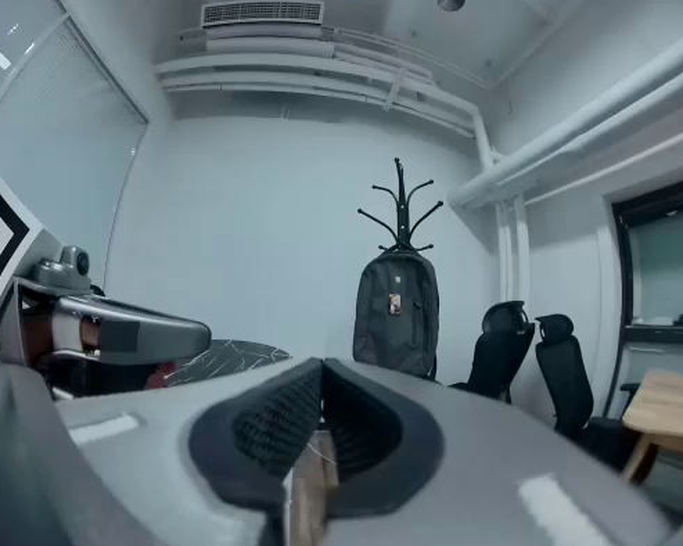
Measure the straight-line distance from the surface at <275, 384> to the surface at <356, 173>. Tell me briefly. It's about 180.2 centimetres.
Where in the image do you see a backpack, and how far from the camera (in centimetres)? <395, 312>, 75.8 centimetres
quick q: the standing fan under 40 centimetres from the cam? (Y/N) I don't see the standing fan anywhere in the frame.
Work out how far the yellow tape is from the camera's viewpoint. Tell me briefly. This photo doesn't show any yellow tape.
